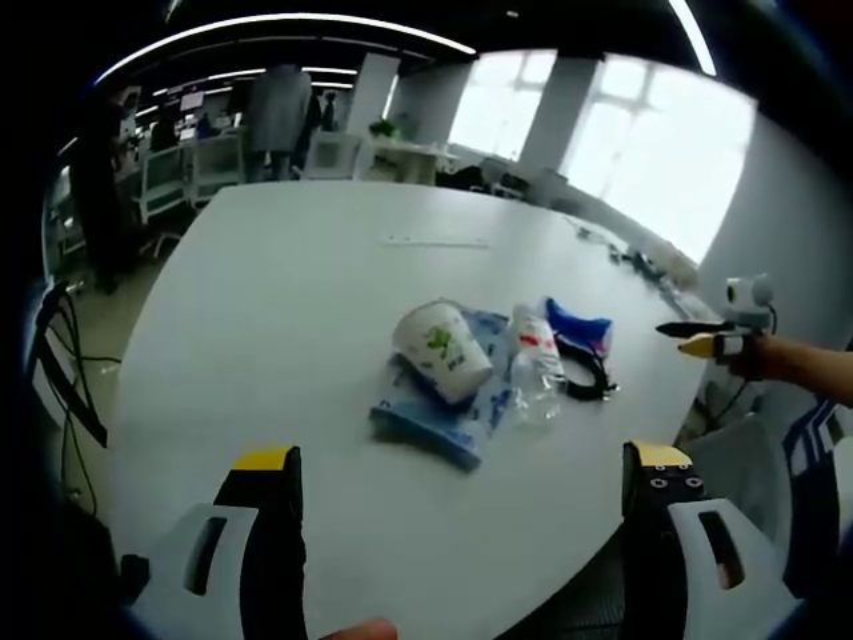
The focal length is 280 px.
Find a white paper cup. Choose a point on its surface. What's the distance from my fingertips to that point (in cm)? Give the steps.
Where the fingertips would meet: pixel (448, 437), depth ≈ 12.4 cm
White paper cup: pixel (433, 339), depth ≈ 24.7 cm
Ahead = object depth − fingertip depth = 24.7 − 12.4 = 12.3 cm
Right of the fingertips ≈ -1.5 cm
Down from the fingertips ≈ -4.1 cm
Total distance = √(ahead² + right² + down²) = √(12.3² + (-1.5)² + (-4.1)²) = 13.1 cm
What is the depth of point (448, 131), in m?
3.806
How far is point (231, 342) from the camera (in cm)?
24.8
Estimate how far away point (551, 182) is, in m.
2.061
